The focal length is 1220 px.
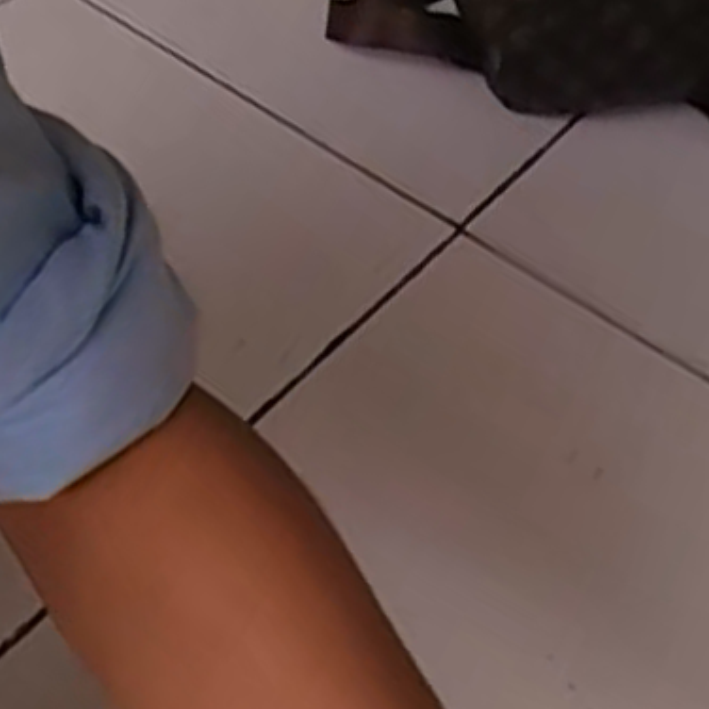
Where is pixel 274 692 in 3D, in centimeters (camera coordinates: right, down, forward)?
(-1.6, 6.7, 25.6)

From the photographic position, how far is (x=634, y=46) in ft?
2.64

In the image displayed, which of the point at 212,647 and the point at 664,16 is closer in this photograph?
the point at 212,647

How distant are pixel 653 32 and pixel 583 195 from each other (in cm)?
11.8

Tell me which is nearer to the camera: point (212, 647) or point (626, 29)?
point (212, 647)

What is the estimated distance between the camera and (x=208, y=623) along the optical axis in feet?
0.87

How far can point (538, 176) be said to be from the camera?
81.7cm

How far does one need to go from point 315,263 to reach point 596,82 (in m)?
0.23

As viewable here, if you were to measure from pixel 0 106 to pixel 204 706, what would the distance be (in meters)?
0.13

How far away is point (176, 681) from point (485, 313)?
519 mm

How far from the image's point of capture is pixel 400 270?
803mm

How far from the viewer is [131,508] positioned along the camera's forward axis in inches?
11.07

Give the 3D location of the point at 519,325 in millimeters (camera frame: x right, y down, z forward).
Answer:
(103, -18, 759)

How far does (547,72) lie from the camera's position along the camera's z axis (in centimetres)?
79.4

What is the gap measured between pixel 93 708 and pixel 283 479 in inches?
13.42

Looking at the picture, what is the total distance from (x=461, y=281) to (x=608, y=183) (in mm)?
128

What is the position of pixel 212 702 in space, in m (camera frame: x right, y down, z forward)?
(-0.029, 0.071, 0.265)

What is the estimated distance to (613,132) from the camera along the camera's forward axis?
0.82 m

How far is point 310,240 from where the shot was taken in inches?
33.29

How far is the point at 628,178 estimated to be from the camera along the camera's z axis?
81.0 cm
